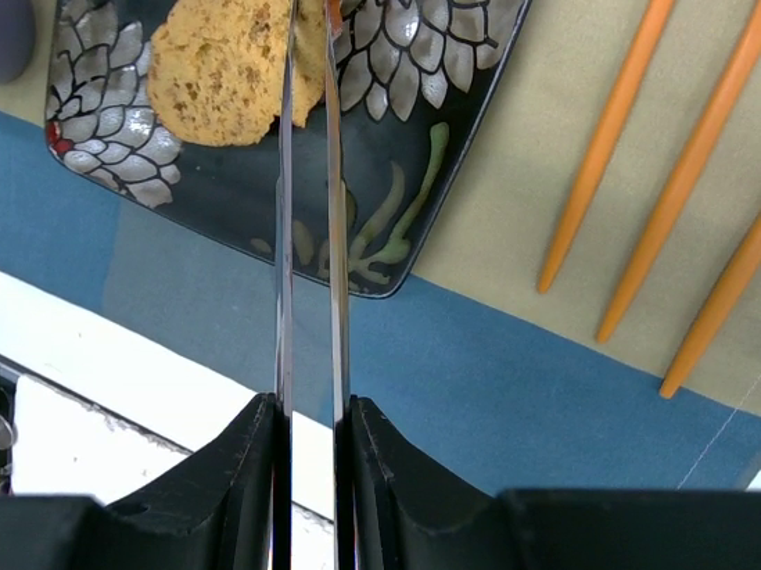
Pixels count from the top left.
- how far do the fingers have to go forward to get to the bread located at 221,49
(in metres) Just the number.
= 0.134
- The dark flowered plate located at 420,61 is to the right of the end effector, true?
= yes
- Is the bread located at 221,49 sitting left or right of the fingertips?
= left
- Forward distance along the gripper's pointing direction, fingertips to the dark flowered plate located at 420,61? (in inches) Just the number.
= 5.3
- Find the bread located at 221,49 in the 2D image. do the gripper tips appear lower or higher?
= lower
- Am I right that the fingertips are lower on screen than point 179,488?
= no
